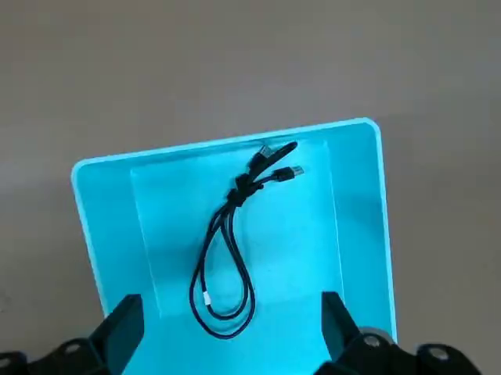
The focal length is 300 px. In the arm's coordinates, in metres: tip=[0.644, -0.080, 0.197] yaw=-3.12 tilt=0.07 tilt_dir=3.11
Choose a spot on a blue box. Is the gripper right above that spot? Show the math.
Blue box: at (311, 230)
Going straight down, the gripper lands at: (233, 218)
Offset right in the image ≈ 0.091 m
Offset up in the image ≈ -0.017 m
Image right, in the arm's axes = (cos(yaw), sin(yaw)) = (cos(-3.12), sin(-3.12)) = (-1.000, -0.022)
Image up, in the arm's axes = (-sin(yaw), cos(yaw)) = (0.022, -1.000)
Move = offset right · image right + offset up · image up = 0.091 · (-1.000, -0.022) + (-0.017) · (0.022, -1.000) = (-0.091, 0.015) m
Target = tip + move = (0.644, -0.080) + (-0.091, 0.015) = (0.553, -0.065) m
Distance to move = √((-0.091)² + 0.015²) = 0.092 m
Lined up (within 0.02 m)? 0.092 ≥ 0.02, so no
